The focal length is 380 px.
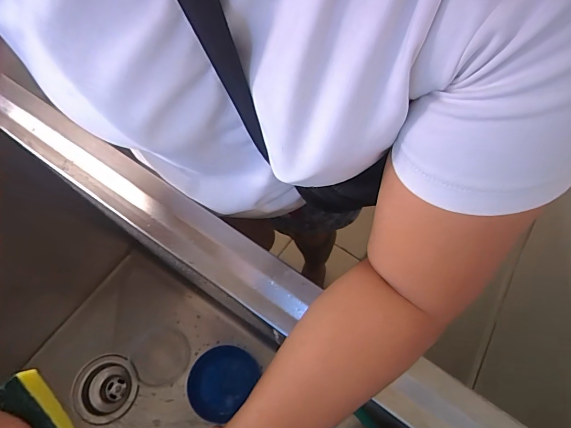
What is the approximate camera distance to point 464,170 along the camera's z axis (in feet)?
0.641

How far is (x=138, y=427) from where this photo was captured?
68.4 cm

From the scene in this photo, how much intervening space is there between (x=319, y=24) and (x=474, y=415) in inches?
12.57

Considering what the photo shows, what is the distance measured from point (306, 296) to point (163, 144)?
182 mm

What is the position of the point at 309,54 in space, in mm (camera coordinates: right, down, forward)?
(12, -80, 195)

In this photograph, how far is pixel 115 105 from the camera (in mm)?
241

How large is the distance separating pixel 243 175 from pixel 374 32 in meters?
0.192

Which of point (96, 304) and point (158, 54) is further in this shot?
point (96, 304)

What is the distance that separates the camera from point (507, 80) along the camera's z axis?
15.7 cm

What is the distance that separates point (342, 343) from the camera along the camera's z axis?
0.260 metres

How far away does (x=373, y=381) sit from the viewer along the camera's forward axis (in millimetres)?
281

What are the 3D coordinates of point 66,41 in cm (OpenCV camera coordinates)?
(-11.4, -9.0, 21.5)

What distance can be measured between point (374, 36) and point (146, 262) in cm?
73.1

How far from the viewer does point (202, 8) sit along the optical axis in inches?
7.89

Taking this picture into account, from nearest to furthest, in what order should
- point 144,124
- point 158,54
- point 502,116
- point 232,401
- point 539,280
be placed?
1. point 502,116
2. point 158,54
3. point 144,124
4. point 539,280
5. point 232,401

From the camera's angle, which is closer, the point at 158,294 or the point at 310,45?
the point at 310,45

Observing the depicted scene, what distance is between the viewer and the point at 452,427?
305mm

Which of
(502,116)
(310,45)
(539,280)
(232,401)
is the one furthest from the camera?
(232,401)

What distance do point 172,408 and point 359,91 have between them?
0.677 m

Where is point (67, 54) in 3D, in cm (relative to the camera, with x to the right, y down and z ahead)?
(-11.6, -8.6, 22.0)

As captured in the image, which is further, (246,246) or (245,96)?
(246,246)

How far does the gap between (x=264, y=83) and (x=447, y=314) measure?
0.205 m

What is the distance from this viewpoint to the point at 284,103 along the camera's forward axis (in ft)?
0.719
